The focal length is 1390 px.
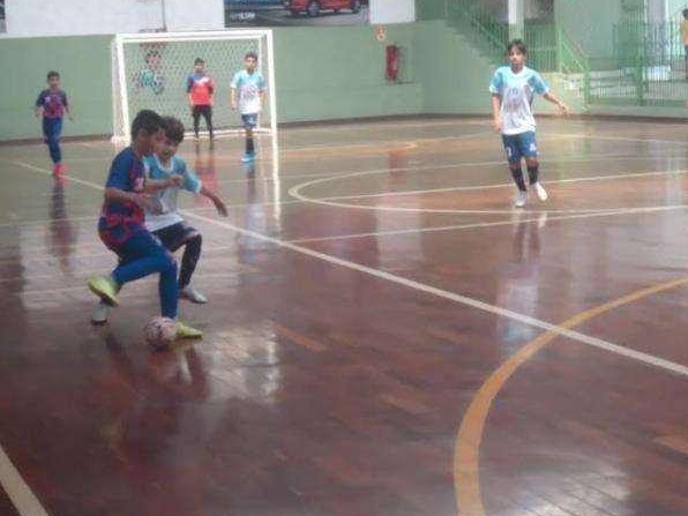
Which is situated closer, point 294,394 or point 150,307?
point 294,394

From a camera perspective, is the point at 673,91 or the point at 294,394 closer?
the point at 294,394

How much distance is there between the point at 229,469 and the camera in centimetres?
651

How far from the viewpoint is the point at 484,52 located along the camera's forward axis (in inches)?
1535

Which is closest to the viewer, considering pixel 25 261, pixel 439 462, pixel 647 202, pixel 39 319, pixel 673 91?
pixel 439 462

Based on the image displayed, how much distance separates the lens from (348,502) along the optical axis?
5.96m

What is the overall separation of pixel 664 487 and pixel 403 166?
669 inches

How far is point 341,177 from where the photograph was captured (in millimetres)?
21370

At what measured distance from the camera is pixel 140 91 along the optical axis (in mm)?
35726

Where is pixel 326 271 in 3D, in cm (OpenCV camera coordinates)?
(-16, 12, 1226)

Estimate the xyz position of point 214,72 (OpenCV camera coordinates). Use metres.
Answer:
(-3.50, -5.01, 37.38)

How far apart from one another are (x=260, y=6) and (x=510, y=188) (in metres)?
21.3

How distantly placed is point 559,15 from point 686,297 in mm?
28625

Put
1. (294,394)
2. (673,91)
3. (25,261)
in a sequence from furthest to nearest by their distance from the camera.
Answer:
(673,91)
(25,261)
(294,394)

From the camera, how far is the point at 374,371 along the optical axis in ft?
27.6

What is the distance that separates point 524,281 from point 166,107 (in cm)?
2608

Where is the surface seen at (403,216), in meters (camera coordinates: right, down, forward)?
(0.69, -0.48, 16.05)

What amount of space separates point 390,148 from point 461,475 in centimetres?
2126

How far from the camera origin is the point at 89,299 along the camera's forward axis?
11303 mm

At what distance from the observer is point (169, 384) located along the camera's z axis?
27.1 ft

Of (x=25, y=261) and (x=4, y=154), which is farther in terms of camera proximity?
(x=4, y=154)

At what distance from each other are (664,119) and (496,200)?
55.0ft

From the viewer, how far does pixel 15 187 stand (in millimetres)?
21909
